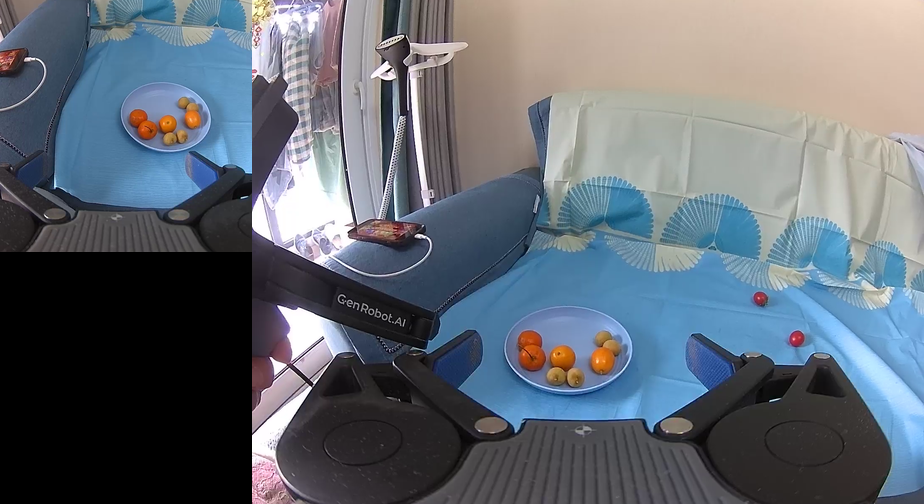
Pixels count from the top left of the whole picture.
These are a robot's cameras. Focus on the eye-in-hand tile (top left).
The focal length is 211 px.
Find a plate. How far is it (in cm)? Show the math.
Position in the image: (152, 93)
Edge pixels: (123, 103), (208, 131)
Size in the image = √((208 − 123)² + (131 − 103)²) = 89 px
True size ≈ 19.6 cm
Depth = focal length × true size / size in the image = 211 × 19.6 / 89 = 46.5 cm
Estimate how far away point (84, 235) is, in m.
0.05
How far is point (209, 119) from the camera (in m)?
0.42
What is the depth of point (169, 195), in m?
0.34
